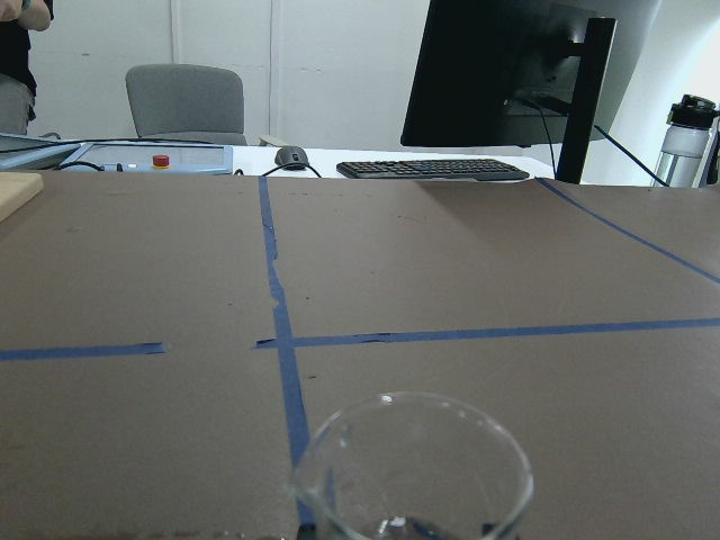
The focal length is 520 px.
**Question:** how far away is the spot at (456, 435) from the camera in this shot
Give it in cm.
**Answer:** 25.7

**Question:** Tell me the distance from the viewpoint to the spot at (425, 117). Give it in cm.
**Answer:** 75.3

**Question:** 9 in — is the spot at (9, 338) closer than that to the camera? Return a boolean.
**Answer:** False

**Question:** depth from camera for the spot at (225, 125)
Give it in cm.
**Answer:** 208.7

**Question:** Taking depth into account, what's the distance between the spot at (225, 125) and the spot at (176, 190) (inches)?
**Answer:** 63.3

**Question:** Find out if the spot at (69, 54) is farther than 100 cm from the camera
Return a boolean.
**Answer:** True

